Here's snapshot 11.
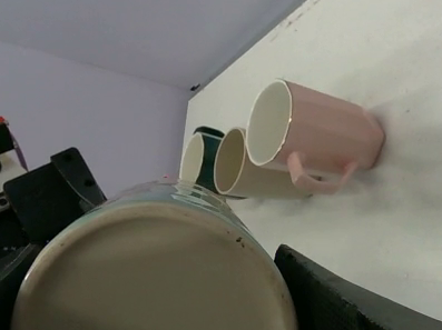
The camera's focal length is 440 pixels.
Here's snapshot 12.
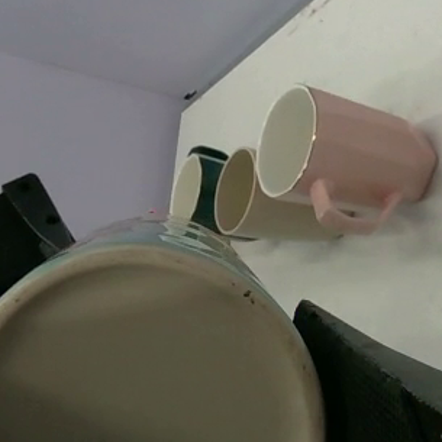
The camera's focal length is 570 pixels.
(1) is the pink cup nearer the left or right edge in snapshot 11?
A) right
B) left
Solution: A
